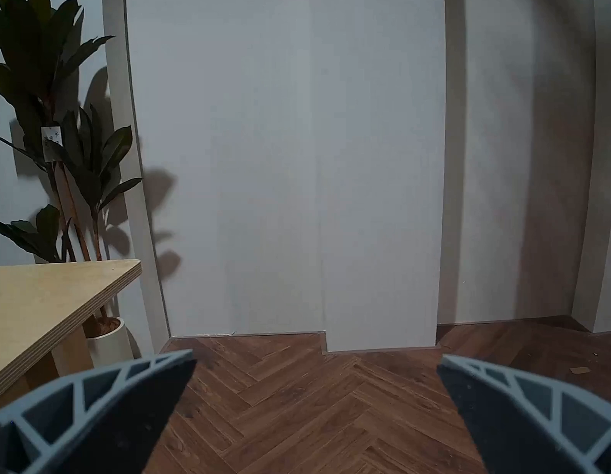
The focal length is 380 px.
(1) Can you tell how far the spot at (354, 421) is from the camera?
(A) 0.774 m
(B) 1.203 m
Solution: (B) 1.203 m
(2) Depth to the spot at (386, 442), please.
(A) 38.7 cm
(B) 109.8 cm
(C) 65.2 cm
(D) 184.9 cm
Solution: (B) 109.8 cm
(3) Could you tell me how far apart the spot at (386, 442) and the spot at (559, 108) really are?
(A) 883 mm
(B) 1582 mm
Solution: (B) 1582 mm
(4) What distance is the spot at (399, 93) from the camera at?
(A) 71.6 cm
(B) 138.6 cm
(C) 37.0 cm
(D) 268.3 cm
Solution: (B) 138.6 cm
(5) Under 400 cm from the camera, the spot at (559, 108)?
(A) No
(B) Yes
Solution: (B) Yes
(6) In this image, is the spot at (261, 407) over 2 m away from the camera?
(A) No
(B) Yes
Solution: (A) No
